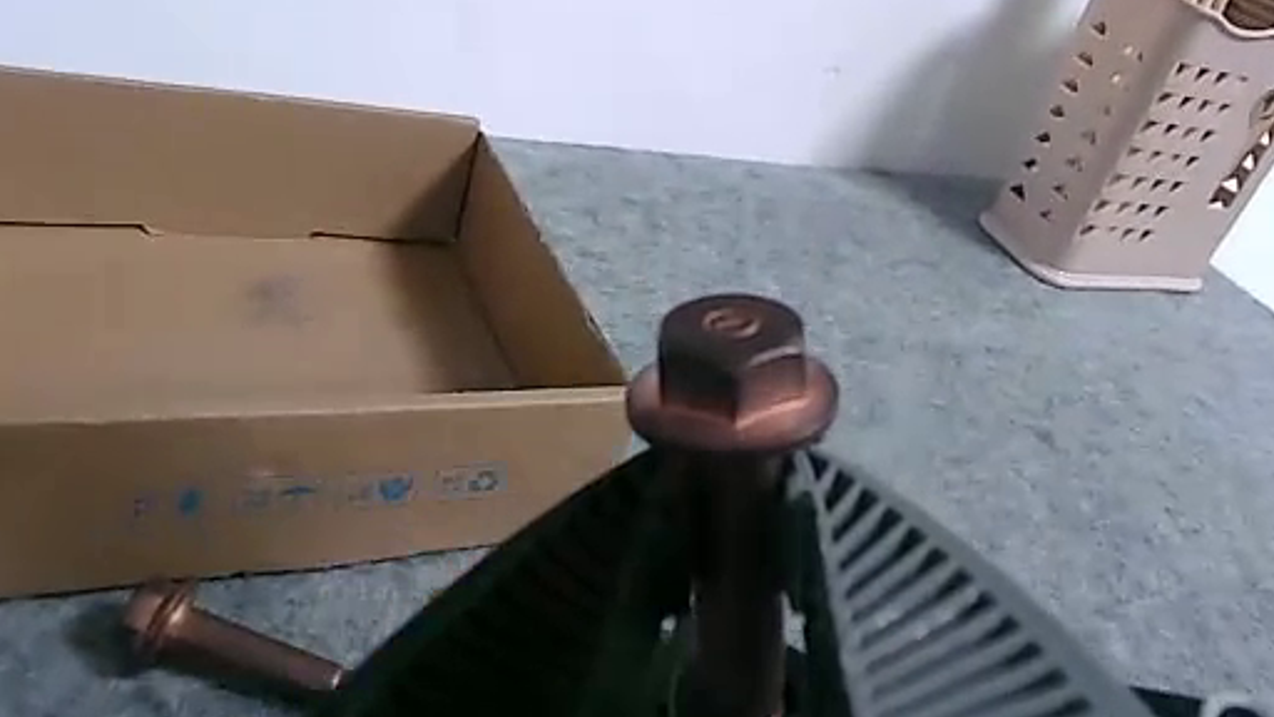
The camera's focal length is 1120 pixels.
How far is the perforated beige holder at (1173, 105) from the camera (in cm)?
56.7
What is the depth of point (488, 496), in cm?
28.5
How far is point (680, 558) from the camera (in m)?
0.116
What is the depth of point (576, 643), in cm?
9.8
